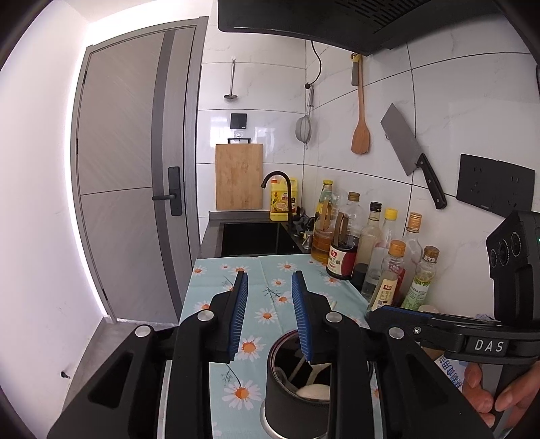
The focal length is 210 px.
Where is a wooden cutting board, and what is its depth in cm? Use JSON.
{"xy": [239, 162], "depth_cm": 107.4}
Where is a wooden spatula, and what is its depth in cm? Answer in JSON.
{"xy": [360, 137], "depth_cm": 58.1}
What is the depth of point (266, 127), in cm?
105.1
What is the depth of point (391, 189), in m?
0.49
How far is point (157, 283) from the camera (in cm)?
124.7
